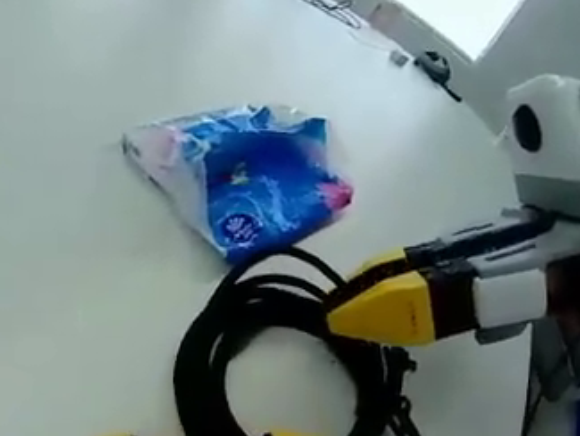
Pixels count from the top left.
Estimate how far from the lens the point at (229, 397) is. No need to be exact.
around 5 in
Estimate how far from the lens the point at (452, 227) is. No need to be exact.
around 15 in
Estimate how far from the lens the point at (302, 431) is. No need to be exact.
around 6 in
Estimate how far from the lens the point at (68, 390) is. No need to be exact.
around 4 in
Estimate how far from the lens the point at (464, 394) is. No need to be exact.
around 9 in
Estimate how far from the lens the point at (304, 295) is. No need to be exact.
around 8 in
